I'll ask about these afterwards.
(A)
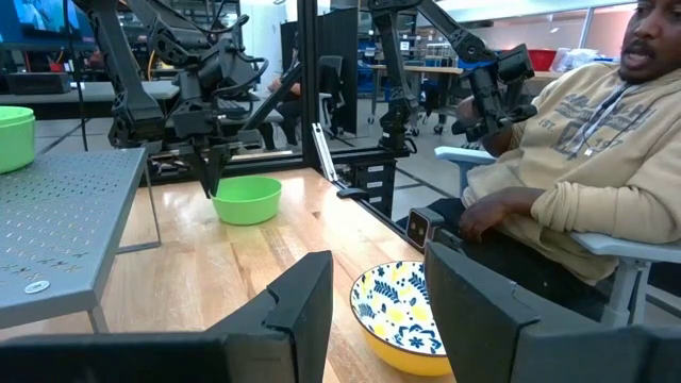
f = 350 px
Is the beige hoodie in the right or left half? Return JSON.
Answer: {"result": "right"}
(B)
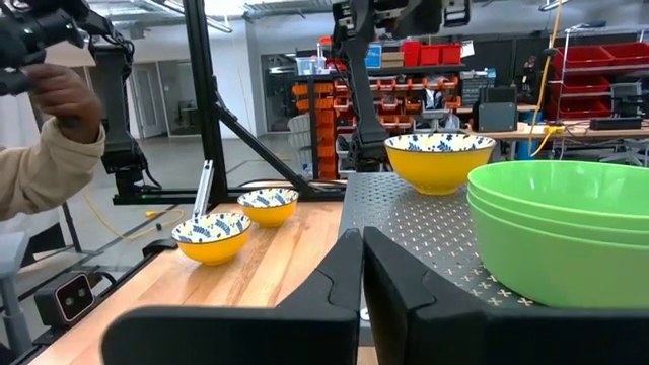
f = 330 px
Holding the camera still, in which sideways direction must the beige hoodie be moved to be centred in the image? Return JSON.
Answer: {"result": "right"}
